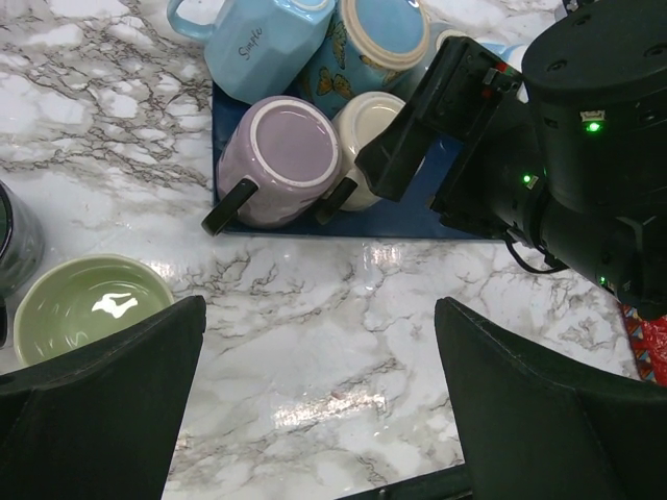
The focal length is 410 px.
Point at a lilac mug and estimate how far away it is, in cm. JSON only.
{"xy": [278, 161], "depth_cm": 29.7}
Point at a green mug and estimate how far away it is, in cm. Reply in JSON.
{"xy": [91, 297], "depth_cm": 27.8}
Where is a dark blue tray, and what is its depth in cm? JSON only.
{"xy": [388, 219], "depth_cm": 43.0}
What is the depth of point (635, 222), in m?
0.154
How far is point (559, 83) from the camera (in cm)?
13.2
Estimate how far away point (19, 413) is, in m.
0.063
